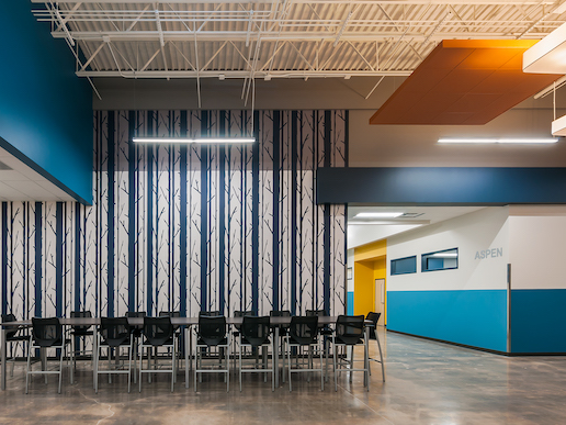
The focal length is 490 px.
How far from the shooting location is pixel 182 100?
8995 mm

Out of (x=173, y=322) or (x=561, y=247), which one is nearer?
(x=173, y=322)

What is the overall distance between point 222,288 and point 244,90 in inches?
140

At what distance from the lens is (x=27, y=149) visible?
18.9 ft

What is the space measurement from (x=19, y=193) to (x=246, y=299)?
4189mm

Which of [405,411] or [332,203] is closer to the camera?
[405,411]

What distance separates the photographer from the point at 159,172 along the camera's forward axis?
8.96 meters

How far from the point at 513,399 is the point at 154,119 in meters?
7.21

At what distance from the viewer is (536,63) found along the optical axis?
415cm

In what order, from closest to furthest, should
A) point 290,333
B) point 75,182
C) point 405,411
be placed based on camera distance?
point 405,411
point 290,333
point 75,182

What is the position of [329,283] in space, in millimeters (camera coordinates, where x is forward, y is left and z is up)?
(8865, -846, -1296)

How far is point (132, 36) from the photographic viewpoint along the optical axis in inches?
267

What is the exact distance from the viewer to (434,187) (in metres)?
8.89

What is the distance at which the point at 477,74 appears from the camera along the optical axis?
5813 millimetres

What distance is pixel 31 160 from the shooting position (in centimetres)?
592

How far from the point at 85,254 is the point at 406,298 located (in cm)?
845

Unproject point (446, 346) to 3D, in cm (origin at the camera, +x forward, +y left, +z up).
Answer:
(1038, -348, -284)

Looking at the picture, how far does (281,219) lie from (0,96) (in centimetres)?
508

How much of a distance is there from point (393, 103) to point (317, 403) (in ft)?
13.6

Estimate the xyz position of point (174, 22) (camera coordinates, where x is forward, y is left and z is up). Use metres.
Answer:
(7.09, 1.58, 2.77)

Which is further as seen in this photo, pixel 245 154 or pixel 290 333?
pixel 245 154

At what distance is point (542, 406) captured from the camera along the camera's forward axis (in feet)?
16.9

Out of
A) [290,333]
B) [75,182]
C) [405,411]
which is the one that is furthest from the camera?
[75,182]
